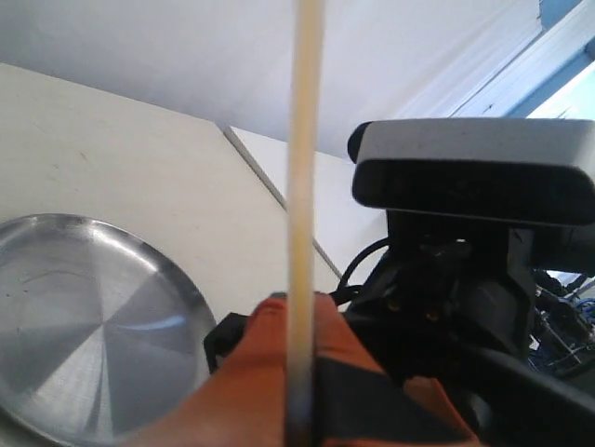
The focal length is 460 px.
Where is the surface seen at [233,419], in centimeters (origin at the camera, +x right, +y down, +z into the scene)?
(-0.9, 3.0, 6.4)

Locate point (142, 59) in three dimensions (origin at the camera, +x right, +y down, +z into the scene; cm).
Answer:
(-29.5, -27.5, 88.5)

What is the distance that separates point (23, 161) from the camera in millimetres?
517

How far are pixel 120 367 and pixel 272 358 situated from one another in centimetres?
38.9

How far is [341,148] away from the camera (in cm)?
167.4

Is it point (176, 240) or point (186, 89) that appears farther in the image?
point (186, 89)

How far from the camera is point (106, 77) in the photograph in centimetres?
87.0

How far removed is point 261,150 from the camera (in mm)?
1072

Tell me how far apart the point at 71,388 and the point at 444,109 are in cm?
188.6

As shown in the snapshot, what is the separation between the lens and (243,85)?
43.36 inches

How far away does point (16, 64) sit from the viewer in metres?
0.751

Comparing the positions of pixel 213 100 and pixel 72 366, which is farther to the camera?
pixel 213 100

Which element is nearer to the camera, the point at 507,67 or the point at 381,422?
the point at 381,422

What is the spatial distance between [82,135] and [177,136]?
0.766 feet

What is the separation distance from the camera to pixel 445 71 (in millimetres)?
1687

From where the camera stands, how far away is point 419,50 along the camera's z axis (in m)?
1.457

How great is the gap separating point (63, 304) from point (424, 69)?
4.699 feet
